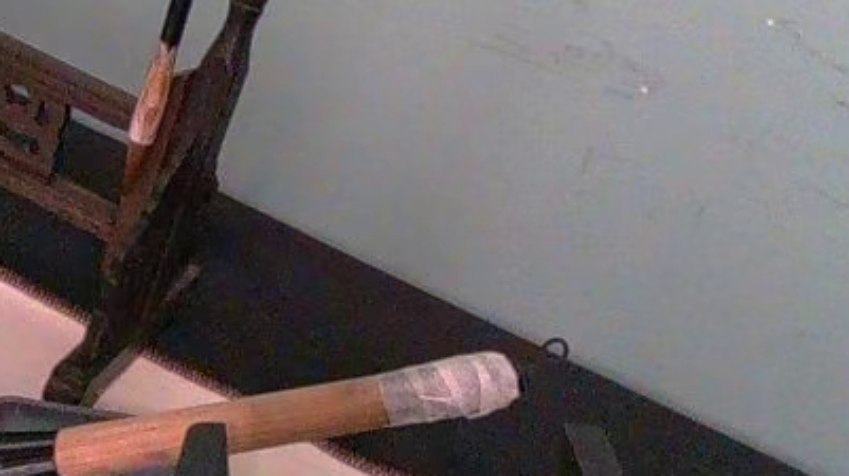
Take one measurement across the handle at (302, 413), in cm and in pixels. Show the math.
True span ≈ 11.4 cm
Edge pixels: (55, 455), (517, 378)
Apparent span = √((517 - 55)² + (455 - 378)²) = 468 px
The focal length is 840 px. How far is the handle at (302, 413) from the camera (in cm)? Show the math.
Distance = focal length · true span / apparent span = 840 · 11.4 / 468 = 20.5 cm
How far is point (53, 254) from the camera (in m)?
0.376
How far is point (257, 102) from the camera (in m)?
0.468
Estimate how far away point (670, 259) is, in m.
0.437
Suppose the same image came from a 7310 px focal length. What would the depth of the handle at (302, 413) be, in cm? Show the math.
Distance = focal length · true span / apparent span = 7310 · 11.4 / 468 = 178.1 cm
